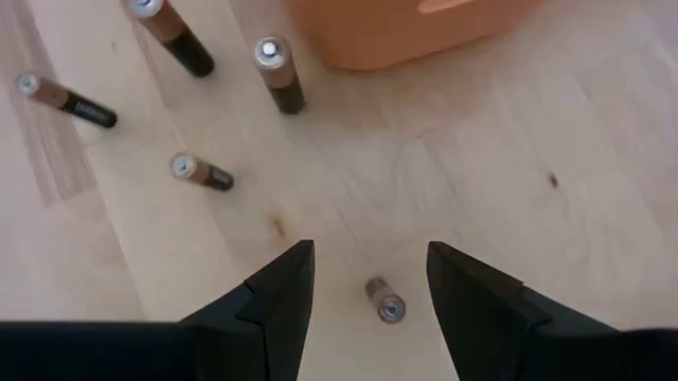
If the silver-and-black battery @ (387, 302) were pushed straight toward the dark battery @ (271, 56), which way would it move from the camera's view, left or right? -> Left.
Scanning this photo from bottom to top, which of the silver-and-black battery @ (387, 302) or the dark battery @ (271, 56) do you reach last? -> The dark battery.
To crop the dark battery @ (271, 56) out of the photo while keeping the silver-and-black battery @ (387, 302), which edge should you trim from: bottom or top? -> Top.
To pass between the dark battery @ (271, 56) and the silver-and-black battery @ (387, 302) without going around either, which side of the silver-and-black battery @ (387, 302) should the fingers skim past, left or right? -> Left.
